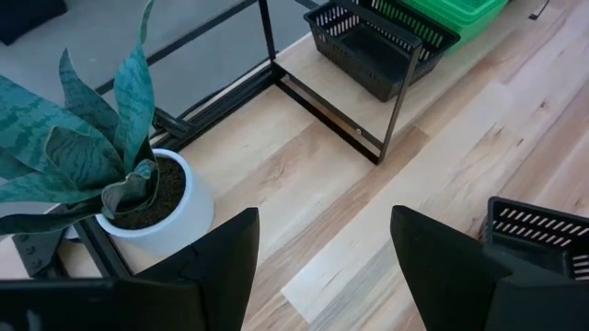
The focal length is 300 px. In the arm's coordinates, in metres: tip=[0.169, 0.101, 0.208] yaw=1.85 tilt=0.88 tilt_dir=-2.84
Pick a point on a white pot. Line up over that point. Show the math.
White pot: pixel (162, 238)
Where the gripper would land: (315, 300)
Gap right in the picture ≈ -0.149 m
Gap up in the picture ≈ 0.051 m
Picture right, in the arm's axes = (cos(yaw), sin(yaw)) = (cos(1.85), sin(1.85)) = (-0.276, 0.961)
Picture up, in the arm's axes = (-sin(yaw), cos(yaw)) = (-0.961, -0.276)
Move = gap right · picture right + gap up · picture up = -0.149 · (-0.276, 0.961) + 0.051 · (-0.961, -0.276) = (-0.008, -0.157) m
New position = tip + move = (0.169, 0.101) + (-0.008, -0.157) = (0.161, -0.056) m
Distance to move = √((-0.008)² + (-0.157)²) = 0.157 m
Lined up to begin with (within 0.02 m)? 0.157 ≥ 0.02, so no
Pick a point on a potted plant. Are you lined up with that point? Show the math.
Potted plant: pixel (80, 161)
Where the gripper would land: (315, 300)
Gap right in the picture ≈ -0.163 m
Gap up in the picture ≈ 0.071 m
Picture right, in the arm's axes = (cos(yaw), sin(yaw)) = (cos(1.85), sin(1.85)) = (-0.276, 0.961)
Picture up, in the arm's axes = (-sin(yaw), cos(yaw)) = (-0.961, -0.276)
Move = gap right · picture right + gap up · picture up = -0.163 · (-0.276, 0.961) + 0.071 · (-0.961, -0.276) = (-0.023, -0.176) m
New position = tip + move = (0.169, 0.101) + (-0.023, -0.176) = (0.146, -0.075) m
Distance to move = √((-0.023)² + (-0.176)²) = 0.177 m
Lined up (within 0.02 m)? 0.177 ≥ 0.02, so no
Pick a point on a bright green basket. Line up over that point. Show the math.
Bright green basket: pixel (465, 15)
Where the gripper would land: (315, 300)
Gap right in the picture ≈ 0.177 m
Gap up in the picture ≈ 0.280 m
Picture right, in the arm's axes = (cos(yaw), sin(yaw)) = (cos(1.85), sin(1.85)) = (-0.276, 0.961)
Picture up, in the arm's axes = (-sin(yaw), cos(yaw)) = (-0.961, -0.276)
Move = gap right · picture right + gap up · picture up = 0.177 · (-0.276, 0.961) + 0.280 · (-0.961, -0.276) = (-0.318, 0.093) m
New position = tip + move = (0.169, 0.101) + (-0.318, 0.093) = (-0.149, 0.194) m
Distance to move = √((-0.318)² + 0.093²) = 0.331 m
Lined up to begin with (within 0.02 m)? 0.331 ≥ 0.02, so no
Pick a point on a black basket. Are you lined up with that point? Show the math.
Black basket: pixel (540, 233)
Where the gripper would land: (315, 300)
Gap right in the picture ≈ 0.235 m
Gap up in the picture ≈ 0.057 m
Picture right, in the arm's axes = (cos(yaw), sin(yaw)) = (cos(1.85), sin(1.85)) = (-0.276, 0.961)
Picture up, in the arm's axes = (-sin(yaw), cos(yaw)) = (-0.961, -0.276)
Move = gap right · picture right + gap up · picture up = 0.235 · (-0.276, 0.961) + 0.057 · (-0.961, -0.276) = (-0.120, 0.210) m
New position = tip + move = (0.169, 0.101) + (-0.120, 0.210) = (0.049, 0.311) m
Distance to move = √((-0.120)² + 0.210²) = 0.242 m
Lined up (within 0.02 m)? 0.242 ≥ 0.02, so no
